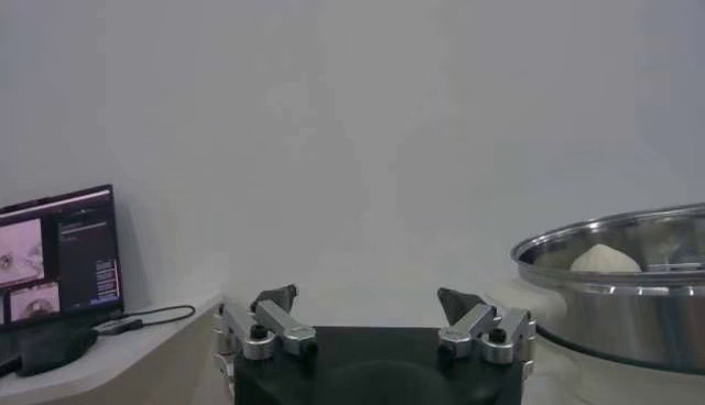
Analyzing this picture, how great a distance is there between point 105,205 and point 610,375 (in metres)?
0.827

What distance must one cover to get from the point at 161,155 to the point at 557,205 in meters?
0.774

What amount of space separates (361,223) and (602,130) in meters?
0.475

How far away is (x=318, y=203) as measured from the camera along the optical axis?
27.61 inches

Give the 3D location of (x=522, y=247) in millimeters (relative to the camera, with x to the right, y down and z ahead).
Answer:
(208, 53, 445)

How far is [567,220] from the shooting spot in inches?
26.48

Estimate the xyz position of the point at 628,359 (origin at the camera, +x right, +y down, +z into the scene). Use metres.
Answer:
(0.214, 0.121, 0.279)

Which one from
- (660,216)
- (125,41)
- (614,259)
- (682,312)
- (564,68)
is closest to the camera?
(682,312)

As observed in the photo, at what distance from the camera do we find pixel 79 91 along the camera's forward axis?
0.731m

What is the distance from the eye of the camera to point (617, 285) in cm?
27.6

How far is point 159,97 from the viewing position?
719mm

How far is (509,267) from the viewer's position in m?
0.681

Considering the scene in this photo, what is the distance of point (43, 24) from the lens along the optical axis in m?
0.735

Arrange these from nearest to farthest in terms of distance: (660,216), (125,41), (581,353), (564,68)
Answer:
(581,353) < (660,216) < (564,68) < (125,41)

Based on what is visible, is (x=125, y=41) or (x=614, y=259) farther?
(x=125, y=41)

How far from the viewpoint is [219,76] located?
2.328ft

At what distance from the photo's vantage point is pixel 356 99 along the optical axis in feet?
2.265

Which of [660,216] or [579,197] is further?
[579,197]

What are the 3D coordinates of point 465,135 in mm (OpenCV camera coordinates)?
(208, -127, 677)

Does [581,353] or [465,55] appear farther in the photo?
[465,55]

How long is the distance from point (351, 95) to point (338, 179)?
163mm

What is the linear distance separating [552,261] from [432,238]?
256 millimetres

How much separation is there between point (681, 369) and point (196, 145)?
75.0cm
